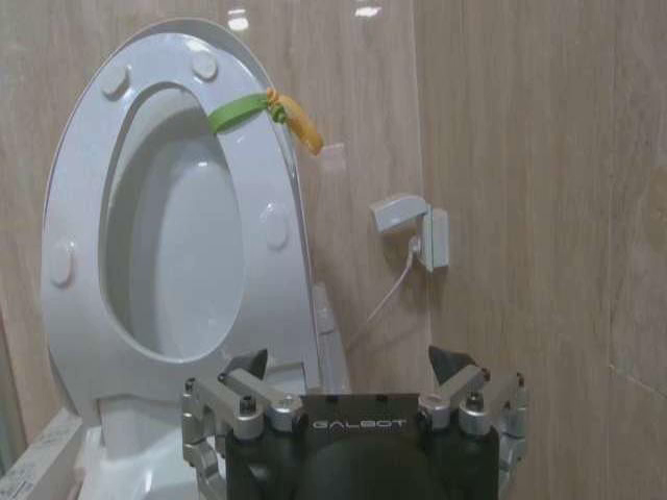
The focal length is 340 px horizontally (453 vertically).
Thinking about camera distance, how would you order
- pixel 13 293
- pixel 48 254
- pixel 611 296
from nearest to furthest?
pixel 611 296, pixel 48 254, pixel 13 293

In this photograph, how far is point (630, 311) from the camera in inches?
13.67

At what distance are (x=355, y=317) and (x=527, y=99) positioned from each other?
0.513 m

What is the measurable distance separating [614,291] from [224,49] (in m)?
0.573

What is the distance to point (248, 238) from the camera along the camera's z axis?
462 mm

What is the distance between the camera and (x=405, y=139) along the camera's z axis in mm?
832

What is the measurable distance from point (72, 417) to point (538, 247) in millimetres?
770

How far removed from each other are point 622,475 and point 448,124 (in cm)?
57.1

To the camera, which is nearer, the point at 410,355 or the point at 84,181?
the point at 84,181

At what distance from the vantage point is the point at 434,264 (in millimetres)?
750

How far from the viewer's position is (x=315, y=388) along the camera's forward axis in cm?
48.7

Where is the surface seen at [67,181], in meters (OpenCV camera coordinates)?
(-0.377, -0.076, 0.468)

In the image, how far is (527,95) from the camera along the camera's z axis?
48.1 cm

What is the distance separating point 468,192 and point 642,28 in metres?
0.389

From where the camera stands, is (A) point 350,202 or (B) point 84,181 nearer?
(B) point 84,181

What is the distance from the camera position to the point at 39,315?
800mm

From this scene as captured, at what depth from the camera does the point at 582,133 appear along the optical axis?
389 mm

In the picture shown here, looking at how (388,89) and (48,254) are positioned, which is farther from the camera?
(388,89)

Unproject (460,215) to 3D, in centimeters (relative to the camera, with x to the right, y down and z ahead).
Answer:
(27.3, -6.5, 74.0)

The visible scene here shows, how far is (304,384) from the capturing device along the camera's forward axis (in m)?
0.484

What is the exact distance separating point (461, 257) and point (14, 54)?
107.1 centimetres

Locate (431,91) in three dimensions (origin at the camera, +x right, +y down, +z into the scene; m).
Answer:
(0.237, -0.302, 0.830)

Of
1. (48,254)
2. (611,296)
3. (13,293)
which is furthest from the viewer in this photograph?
(13,293)
